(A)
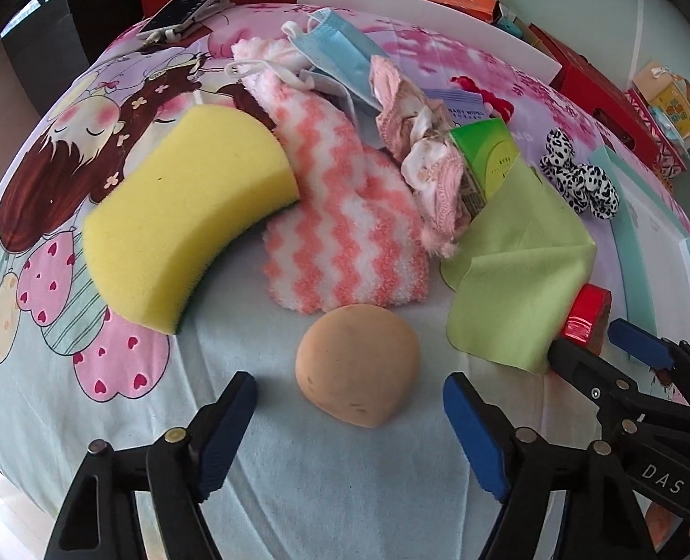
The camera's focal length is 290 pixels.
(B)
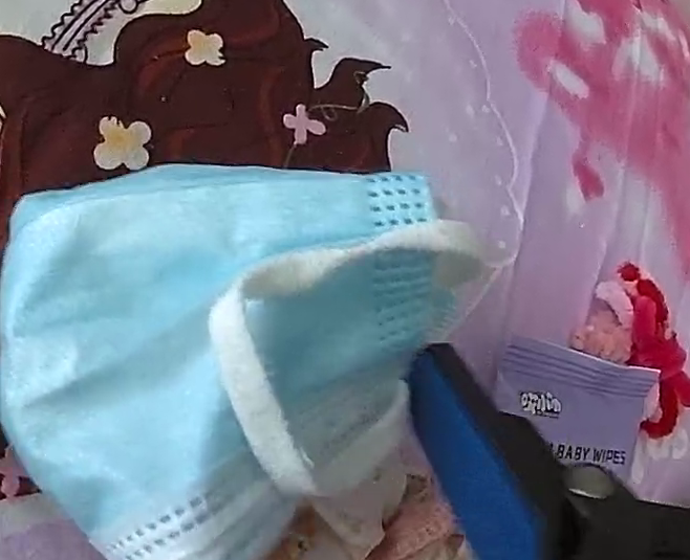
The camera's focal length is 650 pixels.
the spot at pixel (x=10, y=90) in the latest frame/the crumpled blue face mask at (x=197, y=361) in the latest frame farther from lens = the spot at pixel (x=10, y=90) in the latest frame
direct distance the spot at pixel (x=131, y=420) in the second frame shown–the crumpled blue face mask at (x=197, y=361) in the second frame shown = 0.5 inches
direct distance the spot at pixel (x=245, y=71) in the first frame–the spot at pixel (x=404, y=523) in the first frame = 9.9 inches
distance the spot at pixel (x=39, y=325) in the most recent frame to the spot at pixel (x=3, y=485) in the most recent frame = 1.8 inches
